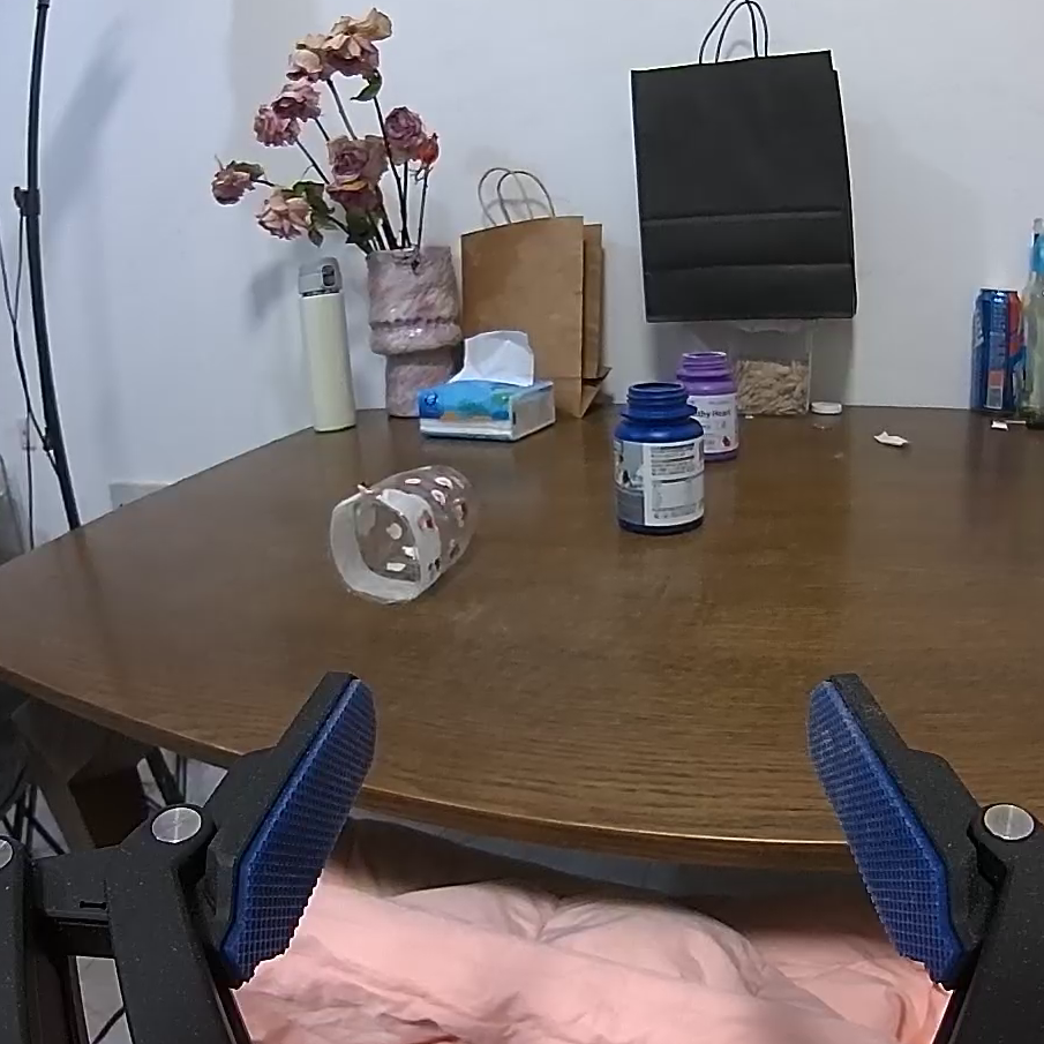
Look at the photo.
If this photo were flipped left to right, would the blue bottle at (658, 459) appear to the left or right of the cup?
left
If I nudge the blue bottle at (658, 459) closer to the cup, which way does it travel in the photo, right or left?
left
